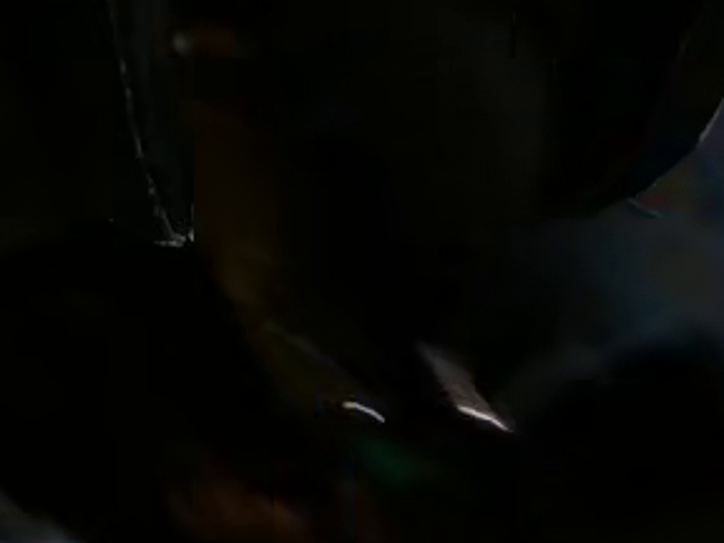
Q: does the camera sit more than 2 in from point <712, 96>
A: Yes.
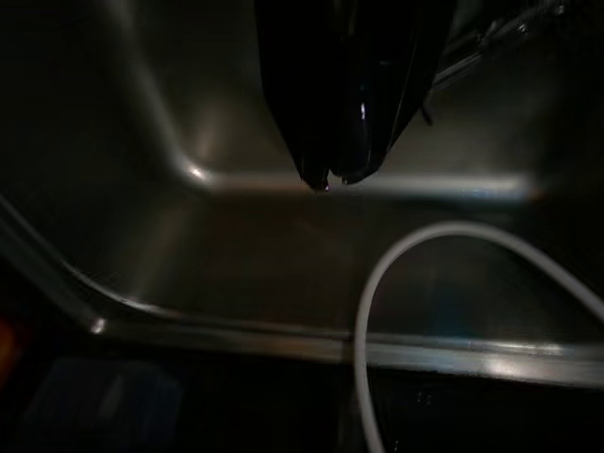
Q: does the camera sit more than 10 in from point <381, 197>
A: Yes.
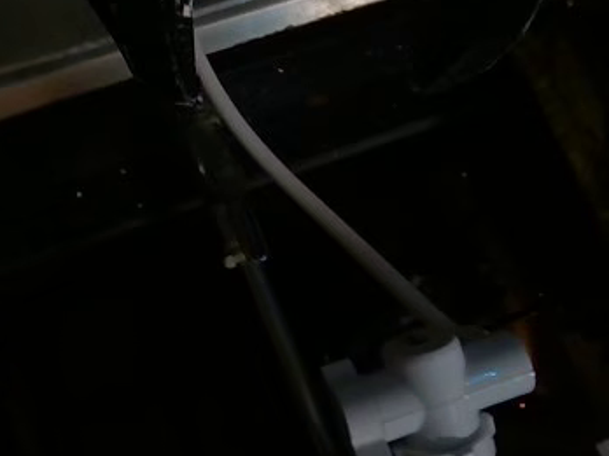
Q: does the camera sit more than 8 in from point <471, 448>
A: Yes.
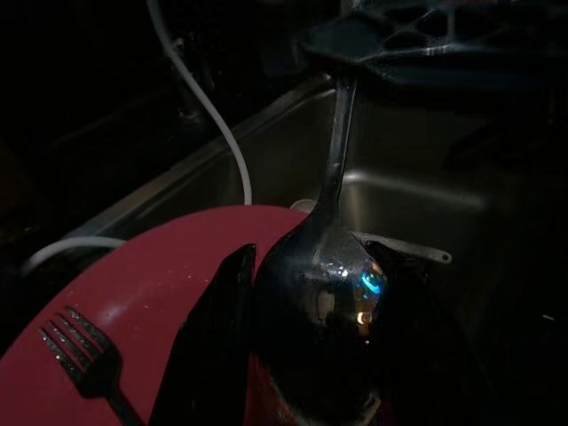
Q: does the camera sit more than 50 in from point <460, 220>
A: No.
